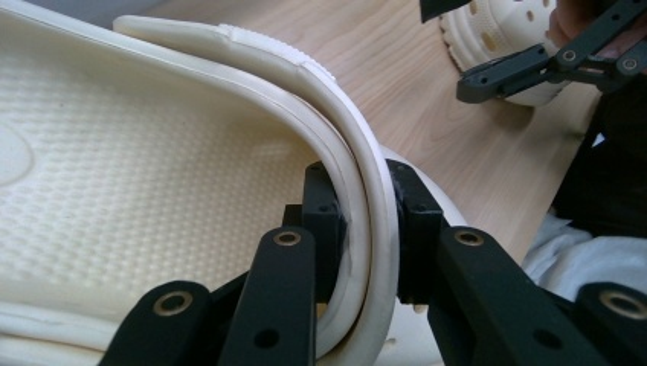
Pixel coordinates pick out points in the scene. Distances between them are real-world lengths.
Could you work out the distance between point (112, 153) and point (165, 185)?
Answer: They're about 2.3 centimeters apart.
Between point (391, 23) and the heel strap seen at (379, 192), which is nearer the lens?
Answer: The heel strap seen at (379, 192) sits closer.
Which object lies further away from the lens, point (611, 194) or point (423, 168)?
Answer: Point (611, 194) is further.
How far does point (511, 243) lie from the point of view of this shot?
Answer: Somewhere near 27.5 centimeters.
